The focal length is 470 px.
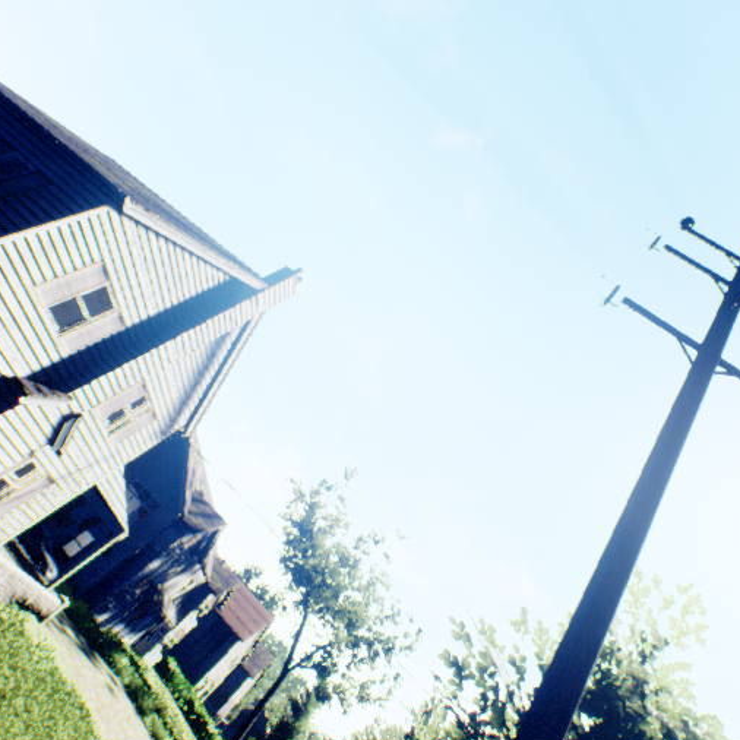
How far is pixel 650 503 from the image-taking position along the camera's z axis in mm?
3351

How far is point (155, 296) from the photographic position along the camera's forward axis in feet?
46.9

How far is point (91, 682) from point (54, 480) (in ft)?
36.3

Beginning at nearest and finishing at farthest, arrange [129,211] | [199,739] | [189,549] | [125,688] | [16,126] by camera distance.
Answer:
[129,211] → [16,126] → [125,688] → [189,549] → [199,739]

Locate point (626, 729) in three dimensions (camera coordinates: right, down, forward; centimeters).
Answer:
(248, 343, 448)

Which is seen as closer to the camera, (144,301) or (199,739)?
(144,301)

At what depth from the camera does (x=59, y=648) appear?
20495mm

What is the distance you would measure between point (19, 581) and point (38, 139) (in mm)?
14736

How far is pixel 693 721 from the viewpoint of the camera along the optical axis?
4.69 m

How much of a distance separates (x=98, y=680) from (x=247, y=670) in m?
61.3

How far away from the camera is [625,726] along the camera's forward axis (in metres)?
4.51

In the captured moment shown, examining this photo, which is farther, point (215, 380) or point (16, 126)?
point (215, 380)

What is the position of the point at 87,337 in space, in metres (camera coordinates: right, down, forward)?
(-7.67, -0.96, 13.41)

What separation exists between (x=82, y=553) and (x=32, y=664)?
14562mm

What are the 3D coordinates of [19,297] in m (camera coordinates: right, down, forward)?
(-8.01, -1.72, 11.38)

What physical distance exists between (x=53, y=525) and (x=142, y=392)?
20.3 meters

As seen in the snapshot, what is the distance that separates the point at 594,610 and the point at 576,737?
2.76 meters

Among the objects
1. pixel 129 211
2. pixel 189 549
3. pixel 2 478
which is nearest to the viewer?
pixel 129 211

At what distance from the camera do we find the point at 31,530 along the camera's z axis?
26.4 metres

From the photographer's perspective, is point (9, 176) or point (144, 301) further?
point (144, 301)

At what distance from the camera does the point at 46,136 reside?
12.3m

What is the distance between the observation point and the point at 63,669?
1947cm

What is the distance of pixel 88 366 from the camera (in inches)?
555
